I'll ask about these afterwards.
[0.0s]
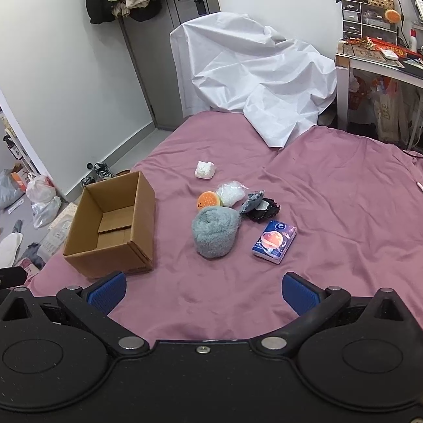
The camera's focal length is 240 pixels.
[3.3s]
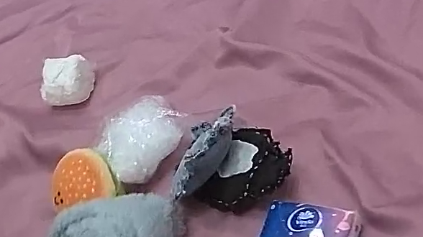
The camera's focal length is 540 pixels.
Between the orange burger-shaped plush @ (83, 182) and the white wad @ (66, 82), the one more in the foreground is the orange burger-shaped plush.
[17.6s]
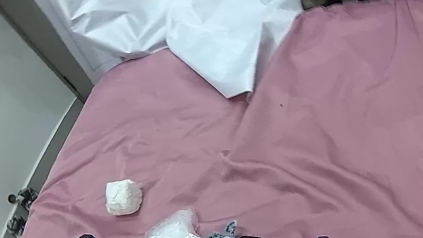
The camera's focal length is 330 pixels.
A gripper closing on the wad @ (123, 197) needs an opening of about 0.05 meters.
